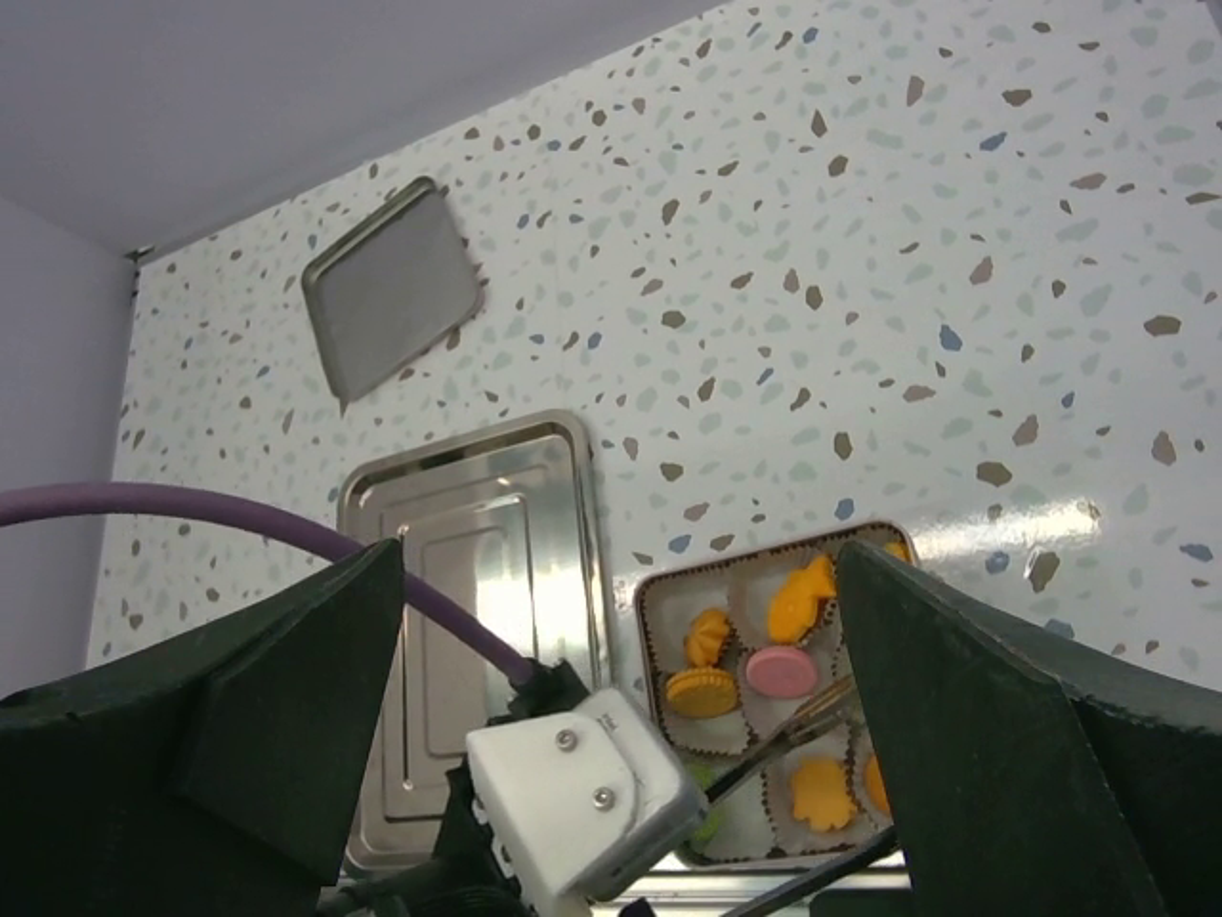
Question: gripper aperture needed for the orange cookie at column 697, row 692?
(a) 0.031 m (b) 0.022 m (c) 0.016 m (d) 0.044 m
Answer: (d) 0.044 m

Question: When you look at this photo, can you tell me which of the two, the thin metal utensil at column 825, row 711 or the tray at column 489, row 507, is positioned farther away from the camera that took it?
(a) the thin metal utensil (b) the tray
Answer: (b) the tray

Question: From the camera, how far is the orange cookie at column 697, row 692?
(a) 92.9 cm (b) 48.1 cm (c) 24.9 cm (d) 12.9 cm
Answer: (b) 48.1 cm

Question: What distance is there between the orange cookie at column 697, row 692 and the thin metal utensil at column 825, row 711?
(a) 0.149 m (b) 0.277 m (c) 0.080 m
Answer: (c) 0.080 m

